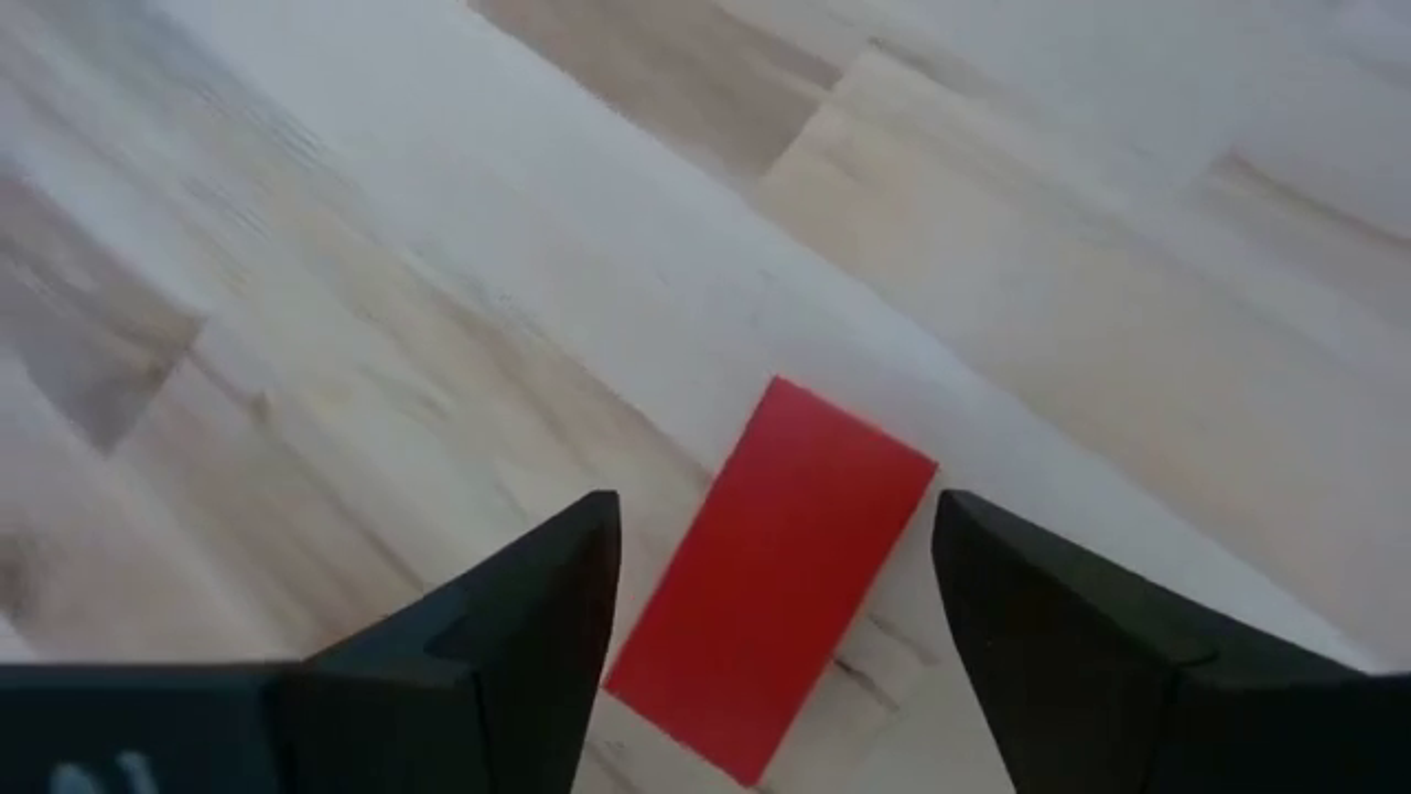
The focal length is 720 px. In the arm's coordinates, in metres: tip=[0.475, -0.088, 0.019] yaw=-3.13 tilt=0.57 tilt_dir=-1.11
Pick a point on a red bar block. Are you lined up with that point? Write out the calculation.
Red bar block: pixel (770, 578)
Spot straight below the gripper: (790, 522)
Gap right in the picture: about -0.003 m
Gap up in the picture: about -0.009 m
Picture right, in the arm's axes = (cos(yaw), sin(yaw)) = (cos(-3.13), sin(-3.13)) = (-1.000, -0.012)
Picture up, in the arm's axes = (-sin(yaw), cos(yaw)) = (0.012, -1.000)
Move = gap right * picture right + gap up * picture up = -0.003 * (-1.000, -0.012) + (-0.009) * (0.012, -1.000) = (0.003, 0.009) m
New position = tip + move = (0.475, -0.088) + (0.003, 0.009) = (0.478, -0.079) m
Distance to move = sqrt(0.003^2 + 0.009^2) = 0.009 m
Lined up (within 0.02 m)? 0.009 < 0.02, so yes
